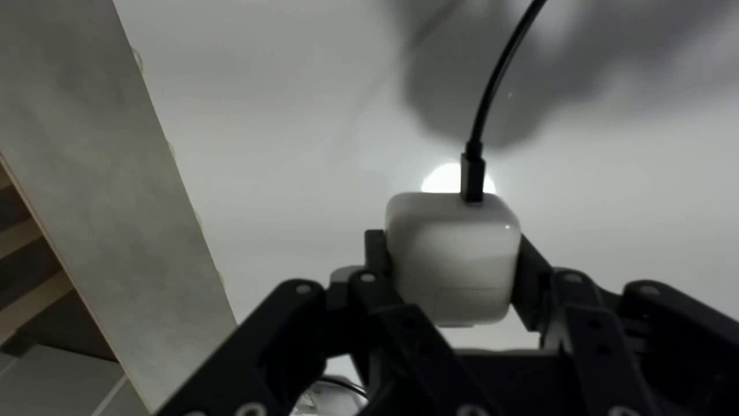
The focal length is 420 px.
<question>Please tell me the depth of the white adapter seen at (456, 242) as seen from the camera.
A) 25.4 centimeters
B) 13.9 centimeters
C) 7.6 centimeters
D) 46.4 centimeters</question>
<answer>B) 13.9 centimeters</answer>
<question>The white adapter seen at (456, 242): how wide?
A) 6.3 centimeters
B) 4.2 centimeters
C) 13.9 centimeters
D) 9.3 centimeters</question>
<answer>B) 4.2 centimeters</answer>
